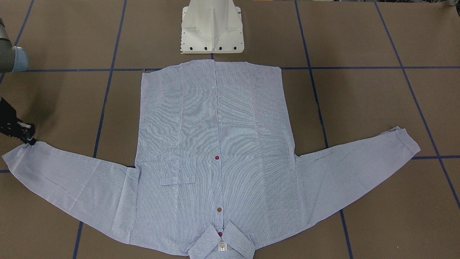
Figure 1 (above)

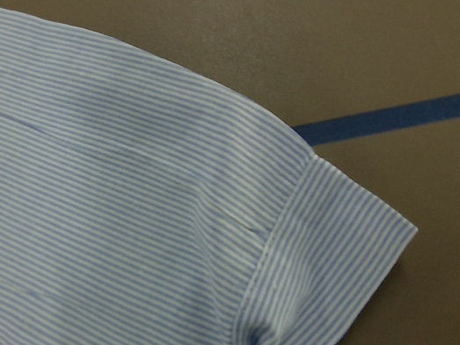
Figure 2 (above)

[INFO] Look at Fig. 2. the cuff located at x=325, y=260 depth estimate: 16 cm
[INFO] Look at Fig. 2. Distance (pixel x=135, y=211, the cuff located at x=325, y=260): 8 cm
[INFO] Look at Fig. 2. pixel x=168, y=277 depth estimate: 17 cm
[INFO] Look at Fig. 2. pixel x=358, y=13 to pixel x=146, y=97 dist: 10 cm
